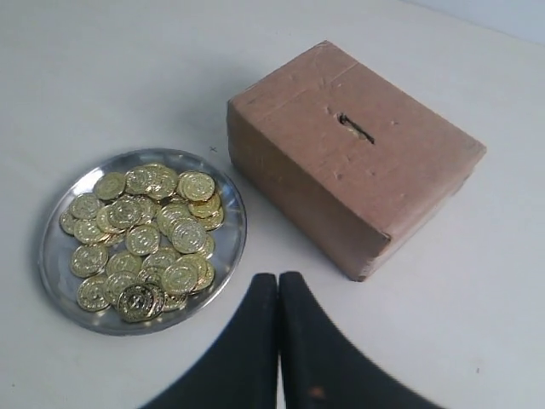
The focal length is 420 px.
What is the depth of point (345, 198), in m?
0.331
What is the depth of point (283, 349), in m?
0.098
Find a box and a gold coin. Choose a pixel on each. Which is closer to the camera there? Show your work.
Box: at (358, 164), depth ≈ 34.9 cm
Gold coin: at (108, 187), depth ≈ 44.5 cm
Compare the depths: 34.9 < 44.5
Closer: box
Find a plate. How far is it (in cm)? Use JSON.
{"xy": [57, 246], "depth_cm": 41.5}
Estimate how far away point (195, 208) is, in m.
0.436
